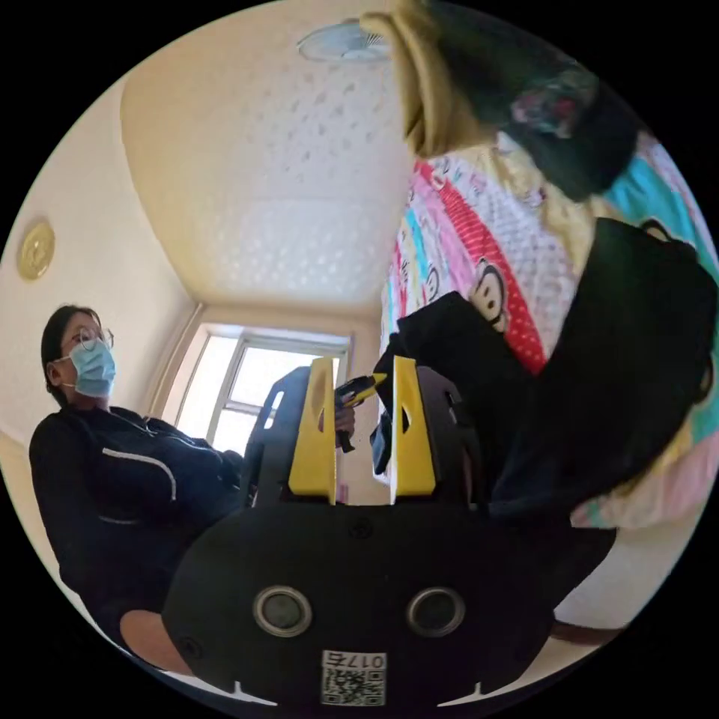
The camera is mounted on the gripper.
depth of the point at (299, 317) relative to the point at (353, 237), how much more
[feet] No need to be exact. 3 ft
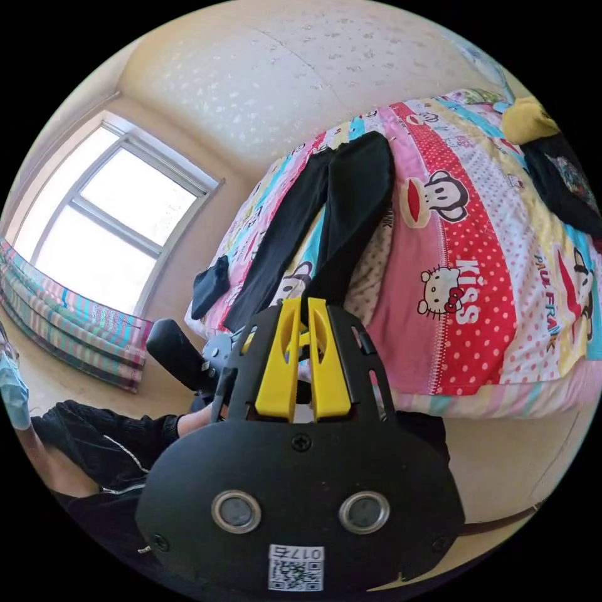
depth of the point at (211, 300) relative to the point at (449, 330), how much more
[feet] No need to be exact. 2 ft
